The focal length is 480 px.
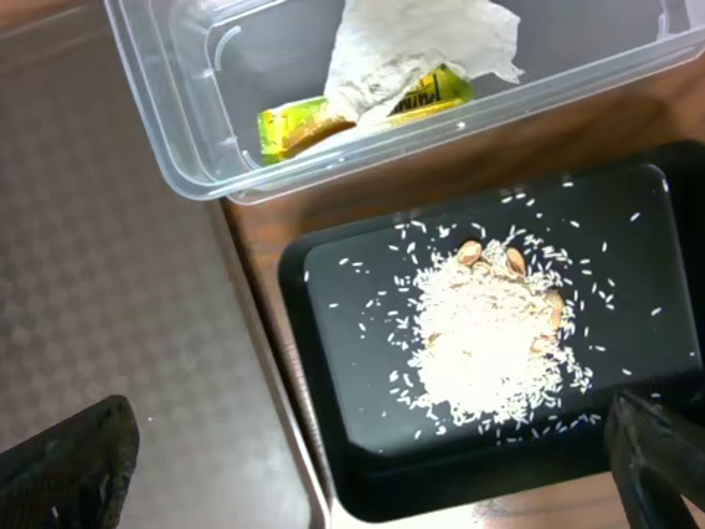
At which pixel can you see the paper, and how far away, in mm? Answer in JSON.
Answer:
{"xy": [409, 53], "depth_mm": 284}

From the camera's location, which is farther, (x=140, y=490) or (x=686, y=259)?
(x=140, y=490)

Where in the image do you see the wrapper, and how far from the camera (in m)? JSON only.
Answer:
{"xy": [307, 125], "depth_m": 0.293}

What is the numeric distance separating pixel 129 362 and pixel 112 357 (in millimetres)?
13

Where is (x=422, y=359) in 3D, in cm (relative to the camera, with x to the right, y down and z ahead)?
(4.8, 6.5, 32.6)

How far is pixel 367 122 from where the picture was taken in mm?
282

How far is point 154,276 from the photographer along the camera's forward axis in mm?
329

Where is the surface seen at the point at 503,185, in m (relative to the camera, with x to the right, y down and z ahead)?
(0.101, -0.053, 0.316)

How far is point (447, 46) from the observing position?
28.8 cm

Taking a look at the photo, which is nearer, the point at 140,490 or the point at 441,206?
the point at 441,206

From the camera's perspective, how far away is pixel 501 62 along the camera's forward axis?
29.2 cm

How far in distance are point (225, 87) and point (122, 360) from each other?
7.89 inches

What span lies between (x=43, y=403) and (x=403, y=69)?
1.095 feet

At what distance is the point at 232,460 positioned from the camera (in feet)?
1.112

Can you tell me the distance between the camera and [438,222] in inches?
12.51

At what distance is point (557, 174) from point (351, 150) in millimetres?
139

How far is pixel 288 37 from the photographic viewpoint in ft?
1.011

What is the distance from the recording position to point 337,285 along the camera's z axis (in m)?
0.325
